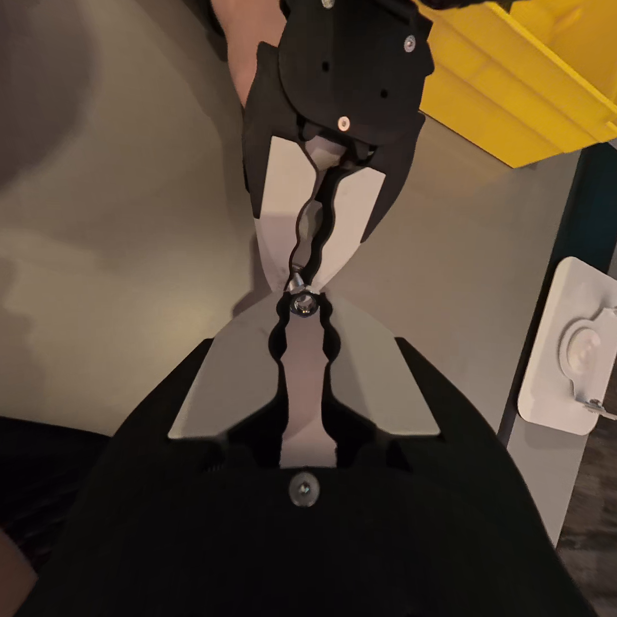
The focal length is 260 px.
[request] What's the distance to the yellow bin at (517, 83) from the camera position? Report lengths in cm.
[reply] 21.0cm
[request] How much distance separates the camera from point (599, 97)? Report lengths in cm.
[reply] 19.9cm
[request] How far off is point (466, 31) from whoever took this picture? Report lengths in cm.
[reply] 18.6cm
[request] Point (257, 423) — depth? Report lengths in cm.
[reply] 6.8cm
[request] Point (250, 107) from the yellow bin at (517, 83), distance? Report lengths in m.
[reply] 0.234m
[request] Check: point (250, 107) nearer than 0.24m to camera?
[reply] yes
